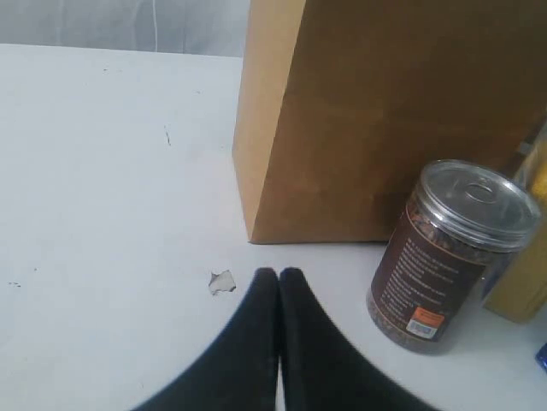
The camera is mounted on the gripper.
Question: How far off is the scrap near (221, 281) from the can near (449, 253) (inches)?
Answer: About 6.5 in.

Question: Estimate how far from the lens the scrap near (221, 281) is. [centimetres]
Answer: About 32.6 cm.

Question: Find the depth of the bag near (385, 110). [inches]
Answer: About 11.4 in.

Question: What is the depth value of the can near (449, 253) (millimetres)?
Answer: About 254 mm.

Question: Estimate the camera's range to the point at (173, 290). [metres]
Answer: About 0.310 m.

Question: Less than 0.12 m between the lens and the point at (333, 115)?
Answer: No.

